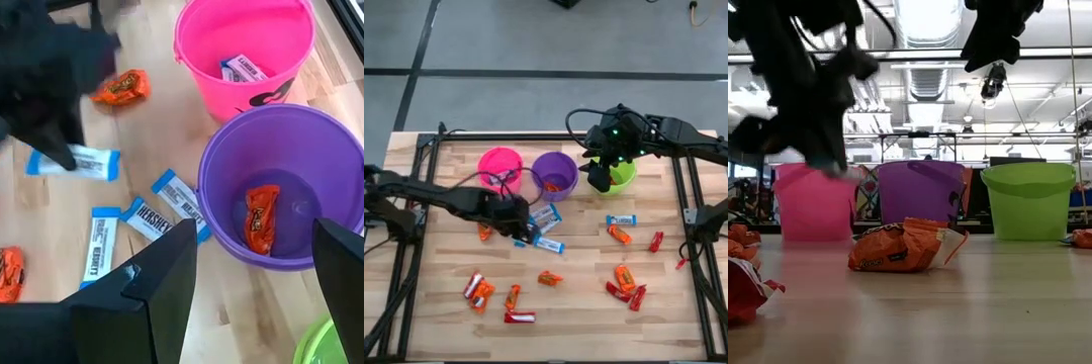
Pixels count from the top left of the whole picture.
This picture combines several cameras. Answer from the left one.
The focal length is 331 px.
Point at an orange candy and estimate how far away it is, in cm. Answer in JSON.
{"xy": [262, 217], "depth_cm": 35.9}
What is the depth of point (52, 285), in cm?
36.7
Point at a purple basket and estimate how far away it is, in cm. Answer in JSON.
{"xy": [284, 182], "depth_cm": 39.3}
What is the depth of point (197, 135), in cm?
42.9
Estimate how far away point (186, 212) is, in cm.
38.3
